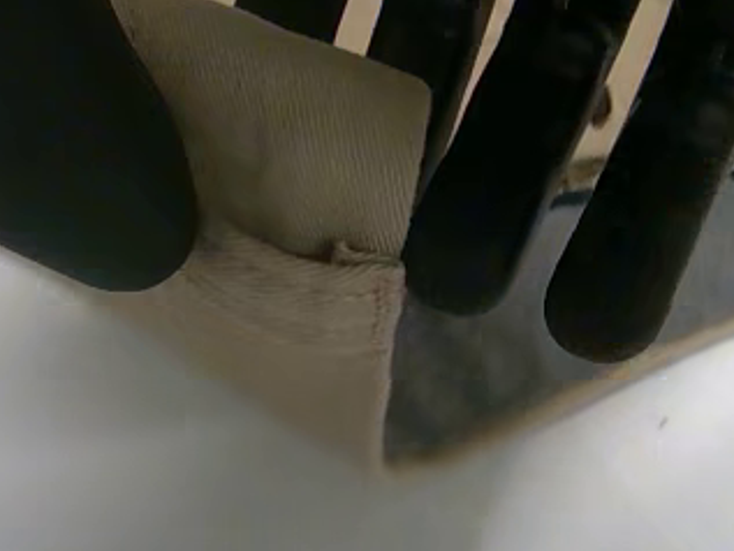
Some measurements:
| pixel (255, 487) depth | 5.4in |
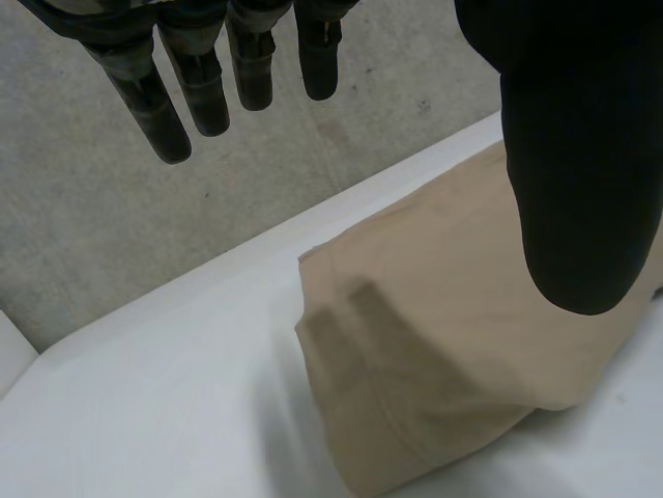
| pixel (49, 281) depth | 25.2in |
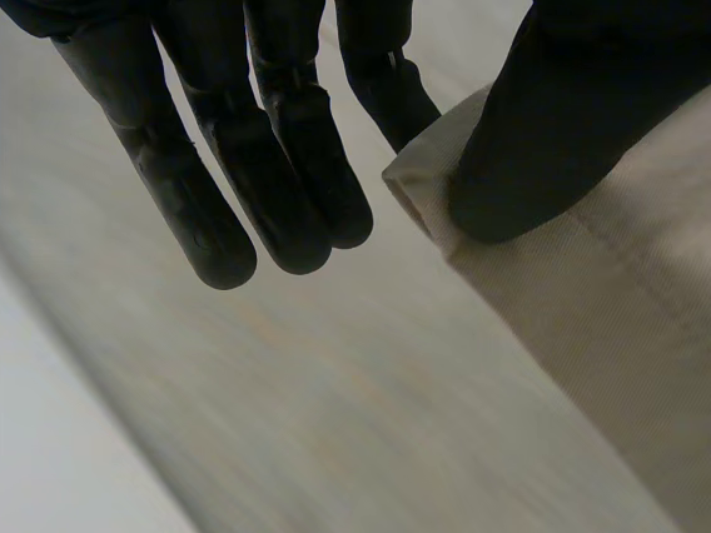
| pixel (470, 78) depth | 25.1in |
